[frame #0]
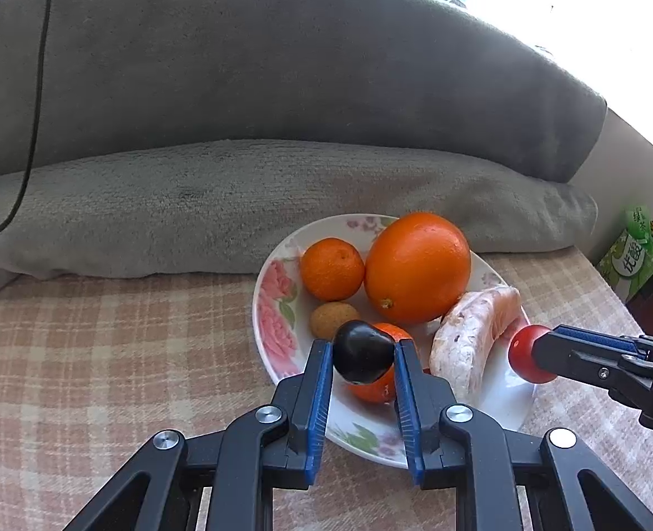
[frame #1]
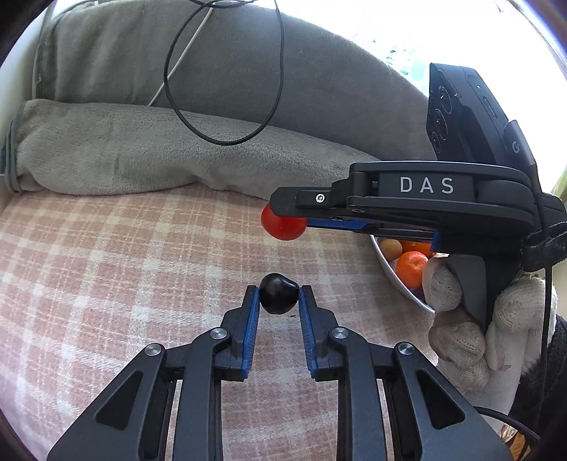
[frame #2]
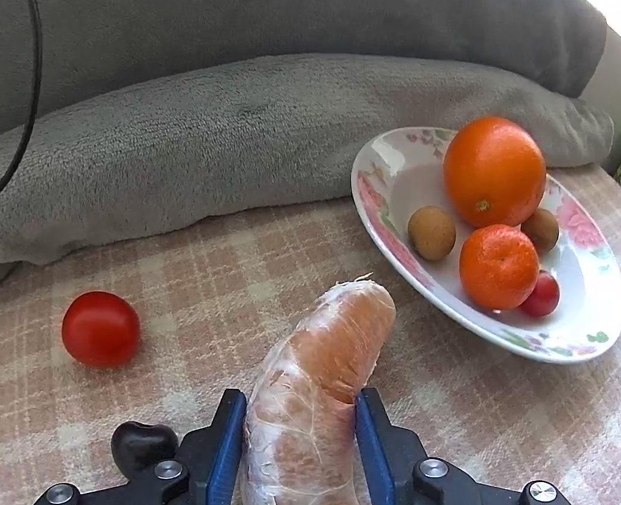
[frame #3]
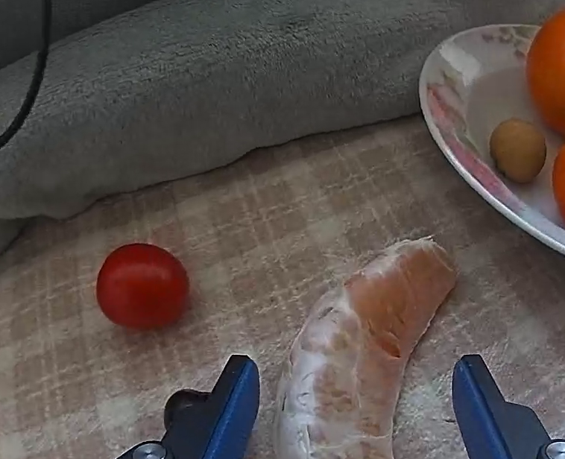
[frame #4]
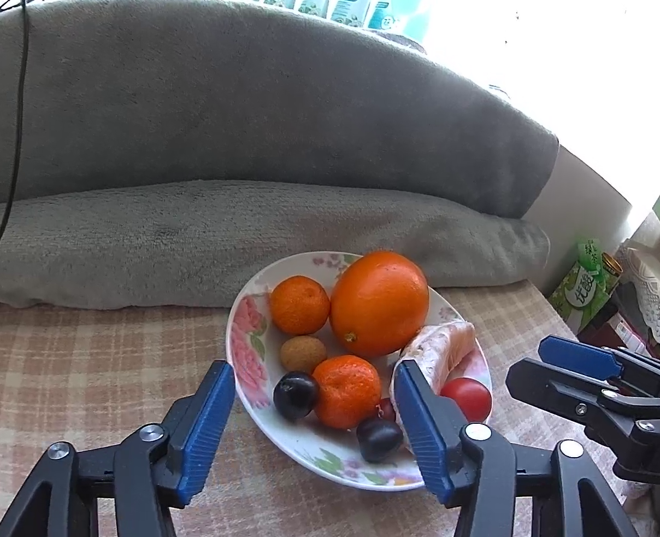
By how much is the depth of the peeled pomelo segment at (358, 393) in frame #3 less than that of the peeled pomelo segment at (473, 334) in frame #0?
32 mm
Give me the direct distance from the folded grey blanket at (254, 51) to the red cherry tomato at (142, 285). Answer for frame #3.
around 97 mm
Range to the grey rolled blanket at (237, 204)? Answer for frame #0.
around 195 mm
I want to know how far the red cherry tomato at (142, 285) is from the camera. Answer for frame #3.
around 148 mm
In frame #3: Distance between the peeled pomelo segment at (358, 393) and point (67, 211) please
around 147 mm
